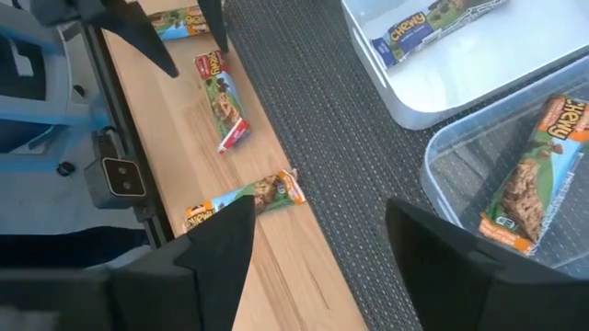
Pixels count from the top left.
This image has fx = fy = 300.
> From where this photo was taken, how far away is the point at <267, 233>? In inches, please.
11.8
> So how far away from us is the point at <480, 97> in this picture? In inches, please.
9.0
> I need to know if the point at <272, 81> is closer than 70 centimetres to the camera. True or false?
True
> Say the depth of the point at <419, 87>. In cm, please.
27.9
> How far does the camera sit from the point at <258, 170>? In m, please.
0.312
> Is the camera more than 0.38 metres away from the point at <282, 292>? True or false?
False
